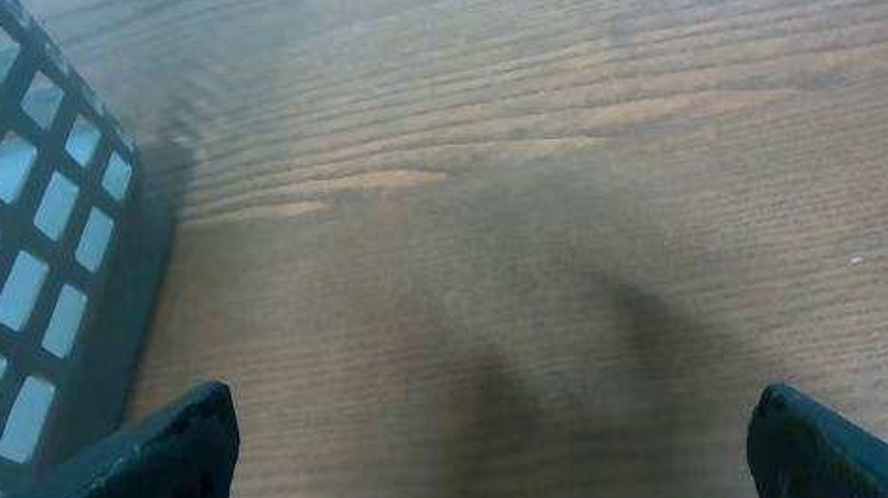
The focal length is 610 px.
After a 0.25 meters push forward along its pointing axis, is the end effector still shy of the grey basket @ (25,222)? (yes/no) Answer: no
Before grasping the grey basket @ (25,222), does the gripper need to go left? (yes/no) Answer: yes
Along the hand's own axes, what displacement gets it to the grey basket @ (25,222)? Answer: 0.157 meters left, 0.025 meters down and 0.112 meters forward
